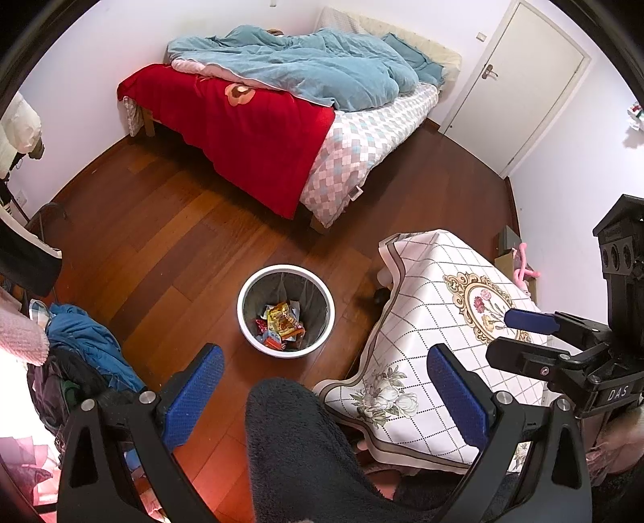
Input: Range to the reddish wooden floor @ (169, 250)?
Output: 0.845 metres or so.
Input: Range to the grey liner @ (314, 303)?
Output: 0.692 metres or so.
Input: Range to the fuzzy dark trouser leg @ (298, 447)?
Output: 0.295 metres or so.
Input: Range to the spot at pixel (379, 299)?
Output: 0.937 metres or so.
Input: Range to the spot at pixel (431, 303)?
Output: 0.499 metres or so.
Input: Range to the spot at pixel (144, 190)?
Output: 0.934 metres or so.
